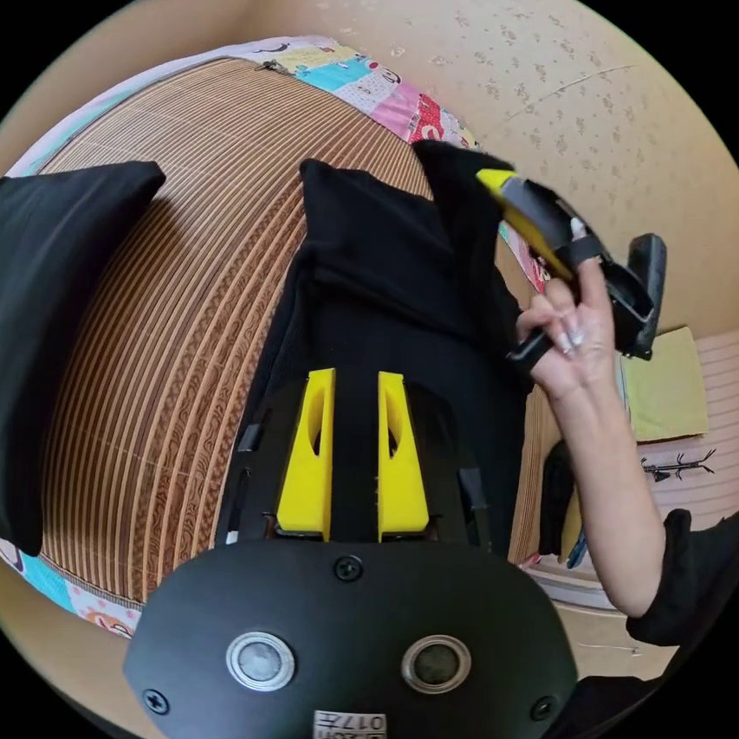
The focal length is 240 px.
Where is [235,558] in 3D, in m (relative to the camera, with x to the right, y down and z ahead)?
(-0.032, 0.045, 0.042)

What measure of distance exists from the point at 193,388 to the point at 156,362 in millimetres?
35

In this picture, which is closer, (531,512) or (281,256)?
(281,256)

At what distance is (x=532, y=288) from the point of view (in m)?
0.66

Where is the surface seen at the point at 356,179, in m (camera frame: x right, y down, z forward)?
(-0.014, -0.245, 0.261)

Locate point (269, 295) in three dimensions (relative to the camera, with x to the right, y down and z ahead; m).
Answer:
(-0.085, -0.064, 0.193)

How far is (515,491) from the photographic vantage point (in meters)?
0.34

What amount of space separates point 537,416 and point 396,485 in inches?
23.04

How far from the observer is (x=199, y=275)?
6.28 inches

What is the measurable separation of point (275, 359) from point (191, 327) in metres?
0.07

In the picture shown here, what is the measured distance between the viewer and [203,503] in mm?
134

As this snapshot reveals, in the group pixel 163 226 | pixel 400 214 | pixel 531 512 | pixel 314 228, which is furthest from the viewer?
pixel 531 512

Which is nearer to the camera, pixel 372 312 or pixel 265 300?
pixel 265 300

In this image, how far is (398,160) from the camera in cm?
35.8

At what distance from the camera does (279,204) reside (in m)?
0.21

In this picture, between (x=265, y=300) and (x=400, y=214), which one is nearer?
(x=265, y=300)

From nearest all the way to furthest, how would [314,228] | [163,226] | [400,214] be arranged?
[163,226] → [314,228] → [400,214]

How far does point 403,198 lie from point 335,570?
0.40 m

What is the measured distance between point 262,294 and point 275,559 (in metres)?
0.19

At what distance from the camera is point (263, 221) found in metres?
0.20

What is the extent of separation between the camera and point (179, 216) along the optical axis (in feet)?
0.49

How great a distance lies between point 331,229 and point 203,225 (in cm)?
12.5

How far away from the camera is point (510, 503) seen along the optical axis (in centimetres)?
32.5
